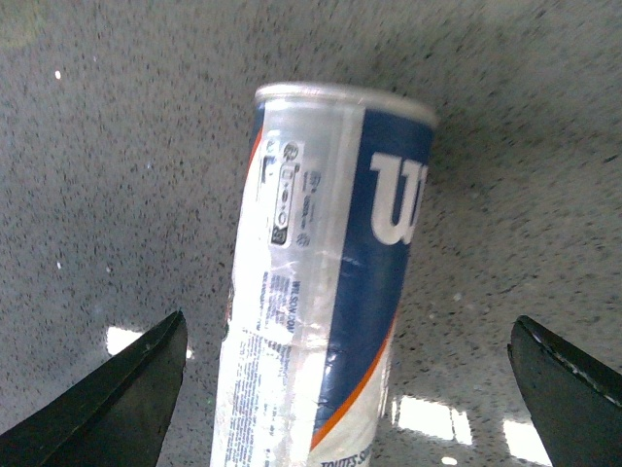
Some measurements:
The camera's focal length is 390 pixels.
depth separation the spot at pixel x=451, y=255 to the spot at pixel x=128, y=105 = 2 inches
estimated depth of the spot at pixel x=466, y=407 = 8 inches
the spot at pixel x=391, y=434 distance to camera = 8 inches
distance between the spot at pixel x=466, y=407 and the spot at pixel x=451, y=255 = 3 inches
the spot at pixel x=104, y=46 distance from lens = 9 inches
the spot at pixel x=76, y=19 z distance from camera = 10 inches
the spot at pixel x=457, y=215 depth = 7 inches
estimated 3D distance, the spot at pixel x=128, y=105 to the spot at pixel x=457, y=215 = 8 inches
